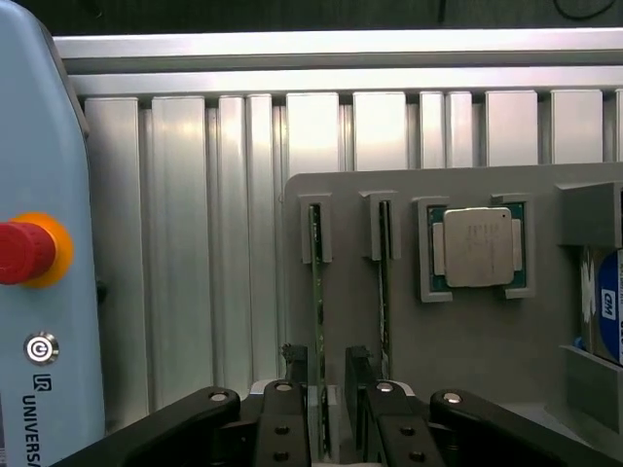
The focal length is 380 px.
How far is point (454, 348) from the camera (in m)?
0.223
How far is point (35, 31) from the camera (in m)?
0.189
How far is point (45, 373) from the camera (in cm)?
19.2
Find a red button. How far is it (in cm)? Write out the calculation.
Pixel: (26, 247)
Edges: (28, 223), (28, 280)
Apparent size = 280 - 223 = 57 px
True size ≈ 2.6 cm
Distance from the camera = focal length * true size / apparent size = 380 * 2.6 / 57 = 17.3 cm
